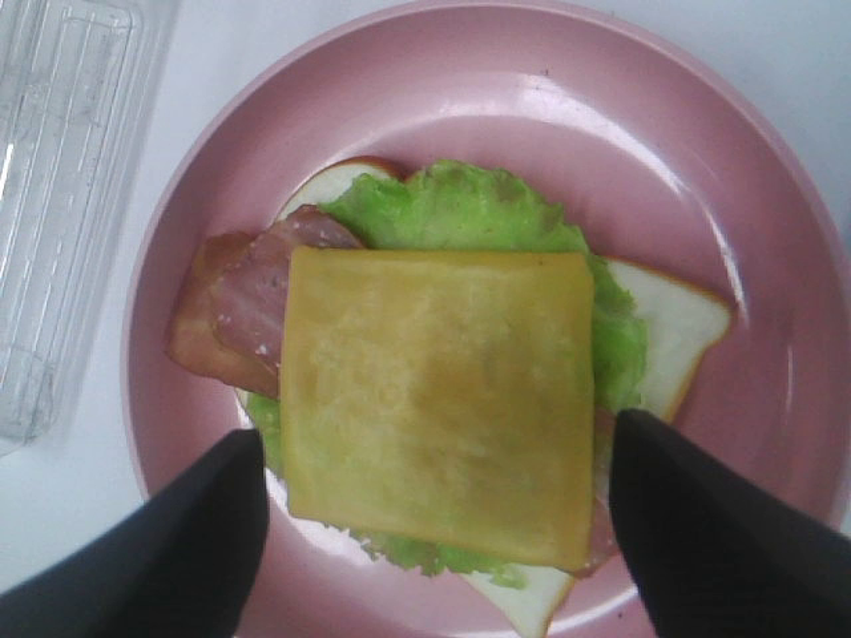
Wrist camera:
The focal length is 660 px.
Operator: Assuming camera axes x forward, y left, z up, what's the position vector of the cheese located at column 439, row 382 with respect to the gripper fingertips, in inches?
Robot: [1.7, -0.1, 0.4]
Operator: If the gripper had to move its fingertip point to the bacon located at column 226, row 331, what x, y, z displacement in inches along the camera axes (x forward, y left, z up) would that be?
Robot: [3.1, 2.3, 0.8]
